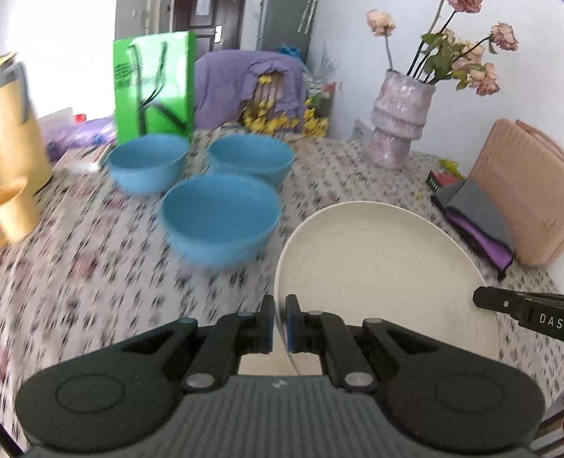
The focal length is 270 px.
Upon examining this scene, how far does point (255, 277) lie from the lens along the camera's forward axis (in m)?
0.334

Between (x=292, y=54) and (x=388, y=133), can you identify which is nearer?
(x=388, y=133)

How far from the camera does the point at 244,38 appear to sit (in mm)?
3668

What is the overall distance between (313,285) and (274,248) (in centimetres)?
19.1

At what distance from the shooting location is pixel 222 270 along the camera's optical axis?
33.5cm

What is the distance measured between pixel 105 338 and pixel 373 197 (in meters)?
0.504

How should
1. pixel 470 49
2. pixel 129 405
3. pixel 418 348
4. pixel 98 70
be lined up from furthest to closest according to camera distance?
pixel 98 70, pixel 470 49, pixel 418 348, pixel 129 405

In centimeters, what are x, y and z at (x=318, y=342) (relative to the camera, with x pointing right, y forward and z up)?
(1.4, 9.5, -4.2)

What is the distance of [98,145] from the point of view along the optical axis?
52.3 cm

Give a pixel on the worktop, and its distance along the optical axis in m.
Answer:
(82, 276), 0.286 m

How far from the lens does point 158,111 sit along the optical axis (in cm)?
49.6

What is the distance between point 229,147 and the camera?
1.578 ft

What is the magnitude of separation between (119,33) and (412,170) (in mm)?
2913

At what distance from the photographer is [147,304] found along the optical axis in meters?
0.279

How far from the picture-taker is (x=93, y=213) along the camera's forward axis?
14.96 inches

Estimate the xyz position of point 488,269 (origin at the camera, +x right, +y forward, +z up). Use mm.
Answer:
(386, 395, -72)

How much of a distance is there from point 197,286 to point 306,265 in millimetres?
172

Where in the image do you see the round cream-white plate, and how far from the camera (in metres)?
(384, 269), 0.215 metres
